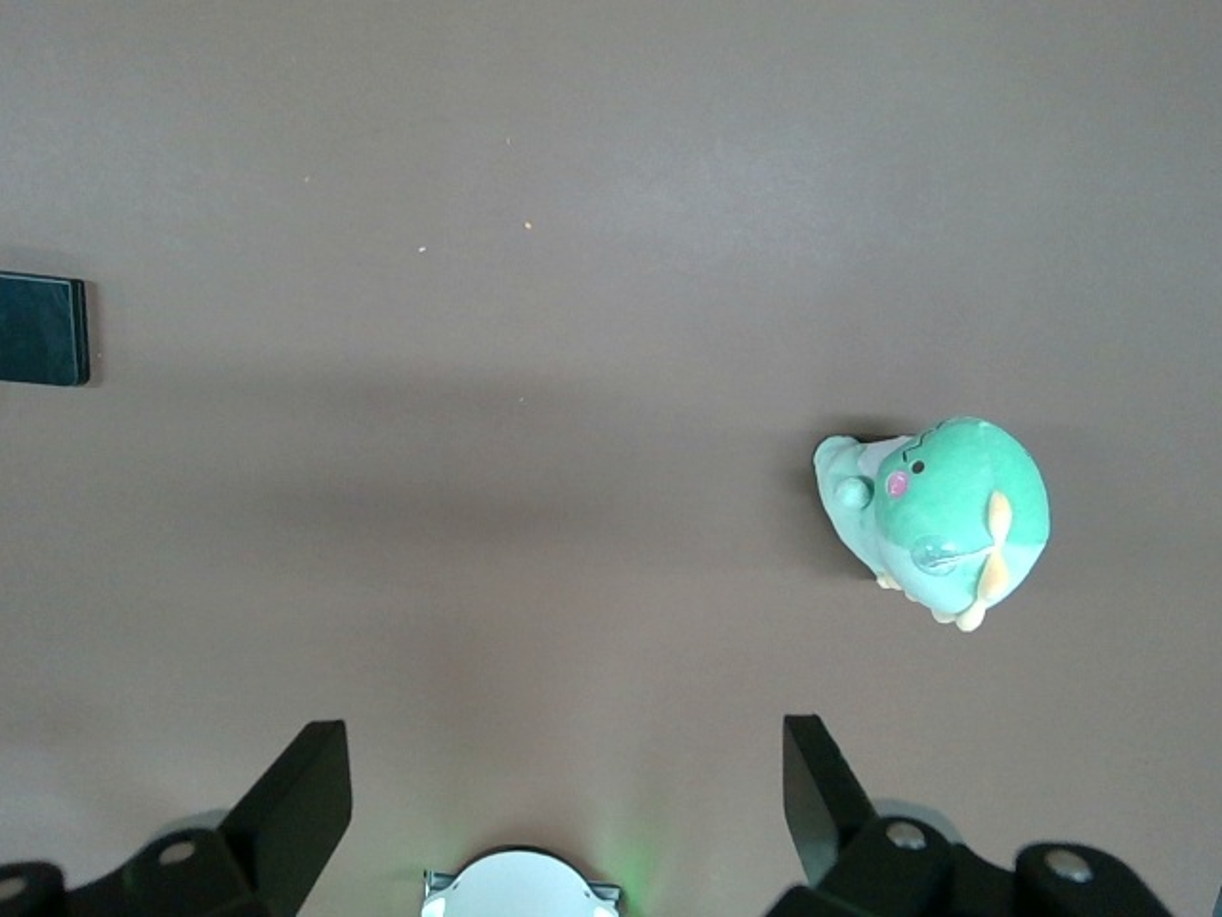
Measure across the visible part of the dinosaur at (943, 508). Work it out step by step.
Actual span ≈ 14.0 cm
Edge pixels: (876, 441), (1021, 586)
Span in the image = √((1021 - 876)² + (586 - 441)²) = 205 px
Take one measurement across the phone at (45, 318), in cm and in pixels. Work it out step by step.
Actual span ≈ 8.3 cm
Edge pixels: (45, 276), (45, 384)
Span in the image = 384 - 276 = 108 px
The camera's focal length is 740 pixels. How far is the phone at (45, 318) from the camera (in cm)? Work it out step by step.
Depth = focal length · actual span / span in the image = 740 · 8.3 / 108 = 56.9 cm
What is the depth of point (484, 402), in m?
0.59
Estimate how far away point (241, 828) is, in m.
0.11
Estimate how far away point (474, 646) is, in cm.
64.6
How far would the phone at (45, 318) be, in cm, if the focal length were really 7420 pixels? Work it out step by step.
Depth = focal length · actual span / span in the image = 7420 · 8.3 / 108 = 570.2 cm
